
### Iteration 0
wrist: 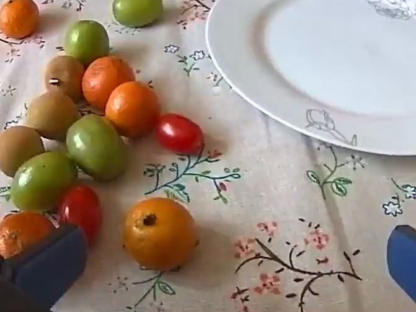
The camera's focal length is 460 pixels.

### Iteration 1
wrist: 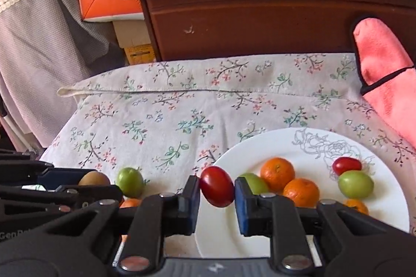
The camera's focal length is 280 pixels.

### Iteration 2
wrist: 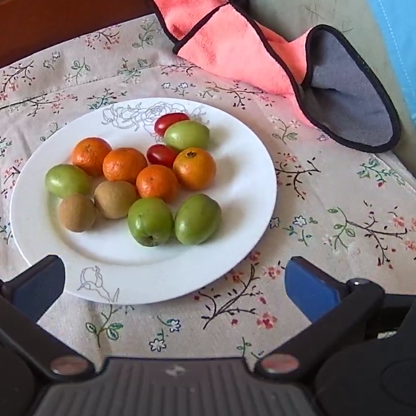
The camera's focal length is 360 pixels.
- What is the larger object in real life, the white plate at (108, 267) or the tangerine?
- The white plate
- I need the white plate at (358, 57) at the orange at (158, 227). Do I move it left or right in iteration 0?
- Left
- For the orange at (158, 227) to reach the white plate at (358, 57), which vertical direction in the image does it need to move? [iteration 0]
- Up
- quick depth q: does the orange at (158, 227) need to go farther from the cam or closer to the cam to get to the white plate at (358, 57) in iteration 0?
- Farther
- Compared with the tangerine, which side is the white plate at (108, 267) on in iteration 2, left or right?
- Left
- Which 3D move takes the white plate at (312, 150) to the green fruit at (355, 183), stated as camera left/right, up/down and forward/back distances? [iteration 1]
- Right by 2.4 centimetres, down by 2.6 centimetres, back by 6.2 centimetres
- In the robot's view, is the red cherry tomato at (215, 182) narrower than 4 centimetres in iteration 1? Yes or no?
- Yes
